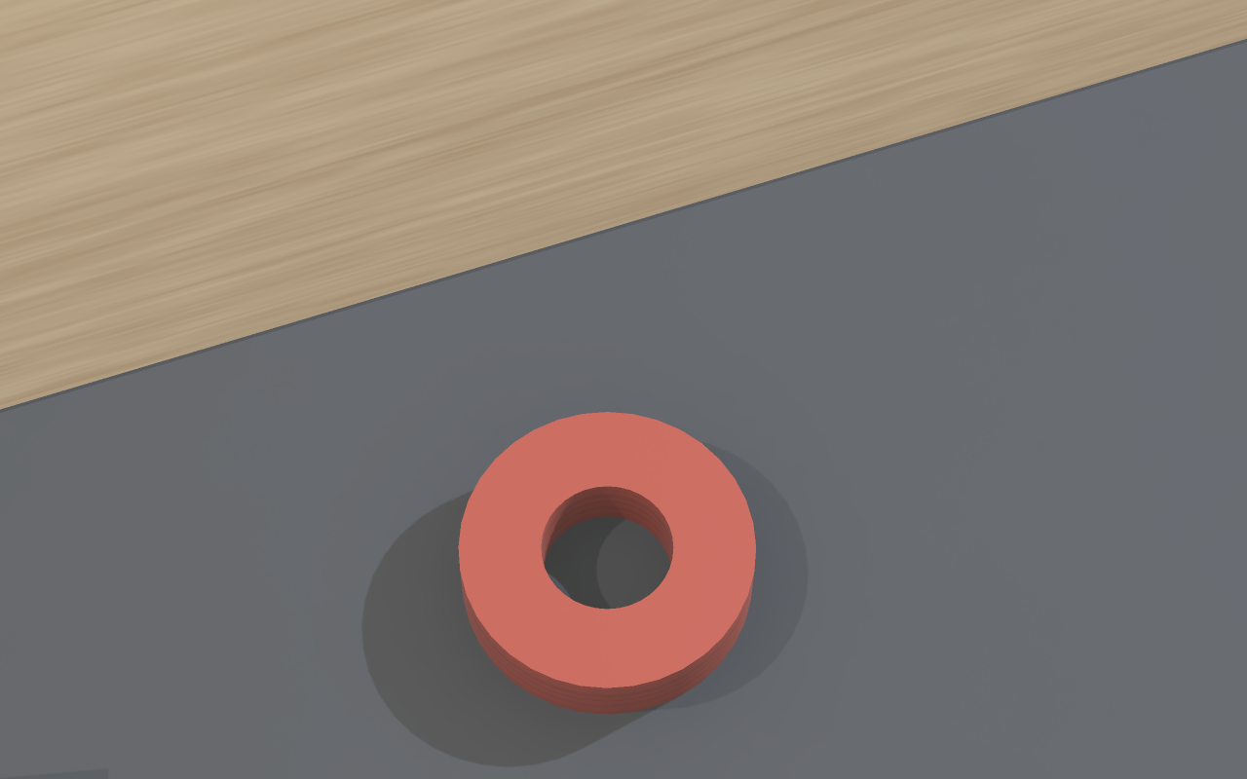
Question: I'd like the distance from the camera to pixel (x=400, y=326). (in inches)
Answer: 30.2 inches.

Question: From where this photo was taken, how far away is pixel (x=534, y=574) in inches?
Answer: 28.3 inches.

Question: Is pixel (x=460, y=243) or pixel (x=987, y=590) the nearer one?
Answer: Pixel (x=987, y=590).

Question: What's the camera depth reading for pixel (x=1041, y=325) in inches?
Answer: 30.3 inches.

